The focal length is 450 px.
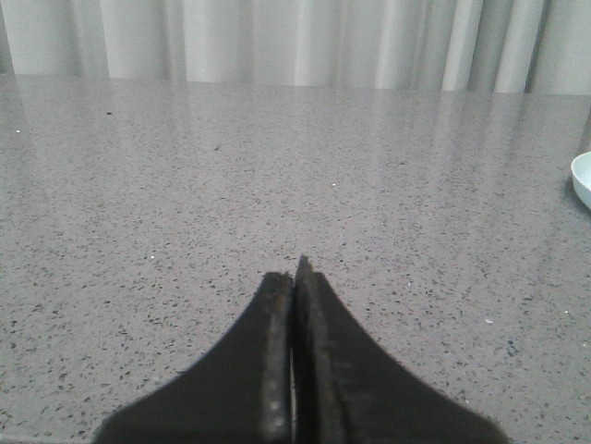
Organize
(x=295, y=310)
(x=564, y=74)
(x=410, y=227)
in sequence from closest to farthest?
(x=295, y=310) < (x=410, y=227) < (x=564, y=74)

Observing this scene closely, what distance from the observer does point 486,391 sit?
19.1 centimetres

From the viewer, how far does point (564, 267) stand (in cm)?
27.6

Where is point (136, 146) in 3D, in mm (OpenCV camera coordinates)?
(-159, -54, 451)

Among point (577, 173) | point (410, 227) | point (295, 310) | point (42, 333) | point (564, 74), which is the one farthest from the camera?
point (564, 74)

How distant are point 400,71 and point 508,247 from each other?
0.50 m

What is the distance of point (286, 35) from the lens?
71.6cm

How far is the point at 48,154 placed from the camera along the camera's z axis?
0.42 metres

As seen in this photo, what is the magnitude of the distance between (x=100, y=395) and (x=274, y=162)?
10.66 inches

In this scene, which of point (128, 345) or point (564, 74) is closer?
point (128, 345)

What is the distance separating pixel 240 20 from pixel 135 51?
0.18 m

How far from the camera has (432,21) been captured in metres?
0.71

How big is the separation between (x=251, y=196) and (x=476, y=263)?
0.17 meters

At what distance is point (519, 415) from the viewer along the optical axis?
180 millimetres

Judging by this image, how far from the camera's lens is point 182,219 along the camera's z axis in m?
0.32

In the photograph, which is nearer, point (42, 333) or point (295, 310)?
point (295, 310)

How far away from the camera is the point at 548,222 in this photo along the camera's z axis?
328mm

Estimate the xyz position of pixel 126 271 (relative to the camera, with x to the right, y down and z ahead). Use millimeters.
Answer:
(-97, 40, 259)

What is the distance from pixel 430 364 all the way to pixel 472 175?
0.24 meters

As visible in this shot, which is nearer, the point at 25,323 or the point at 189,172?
the point at 25,323

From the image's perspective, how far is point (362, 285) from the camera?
0.834ft

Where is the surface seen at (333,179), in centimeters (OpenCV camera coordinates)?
(3.2, -1.8, 38.7)

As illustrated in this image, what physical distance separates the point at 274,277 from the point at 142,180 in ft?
0.95
